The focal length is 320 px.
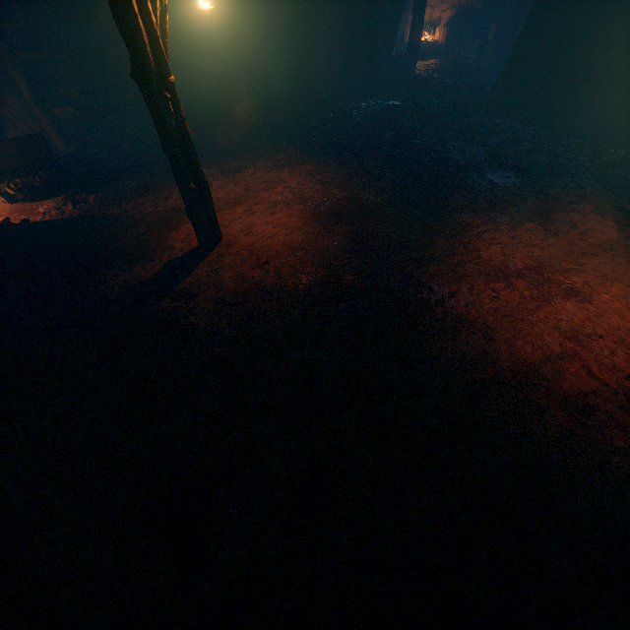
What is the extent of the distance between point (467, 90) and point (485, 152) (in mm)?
5990

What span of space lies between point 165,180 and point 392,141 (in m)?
6.97

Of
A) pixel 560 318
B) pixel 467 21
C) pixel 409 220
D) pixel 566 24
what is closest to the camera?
pixel 560 318

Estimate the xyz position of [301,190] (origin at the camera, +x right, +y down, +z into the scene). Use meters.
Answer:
(-0.35, -3.25, 8.21)

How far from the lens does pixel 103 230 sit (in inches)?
288

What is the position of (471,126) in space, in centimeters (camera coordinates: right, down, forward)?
(528, -638, 1066)

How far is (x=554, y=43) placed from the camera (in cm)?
928

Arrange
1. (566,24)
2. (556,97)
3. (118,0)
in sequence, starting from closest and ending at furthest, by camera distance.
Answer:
1. (118,0)
2. (566,24)
3. (556,97)

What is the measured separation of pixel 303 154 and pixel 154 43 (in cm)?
579

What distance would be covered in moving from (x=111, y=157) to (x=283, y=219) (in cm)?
678

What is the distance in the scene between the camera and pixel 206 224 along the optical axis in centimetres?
645

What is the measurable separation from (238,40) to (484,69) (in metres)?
12.2

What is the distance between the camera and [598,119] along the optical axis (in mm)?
9875

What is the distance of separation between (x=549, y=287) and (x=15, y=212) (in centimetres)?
1236

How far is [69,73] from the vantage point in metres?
8.91

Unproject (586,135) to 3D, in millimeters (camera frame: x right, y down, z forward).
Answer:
(8515, -5641, 9891)

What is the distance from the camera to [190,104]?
1002 centimetres

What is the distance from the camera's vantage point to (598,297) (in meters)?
5.52

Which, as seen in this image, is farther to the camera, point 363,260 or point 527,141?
point 527,141

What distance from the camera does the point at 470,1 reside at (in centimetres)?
1617

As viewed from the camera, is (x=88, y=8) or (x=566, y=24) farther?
(x=566, y=24)

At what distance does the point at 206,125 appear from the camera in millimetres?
10344

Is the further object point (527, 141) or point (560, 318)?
point (527, 141)
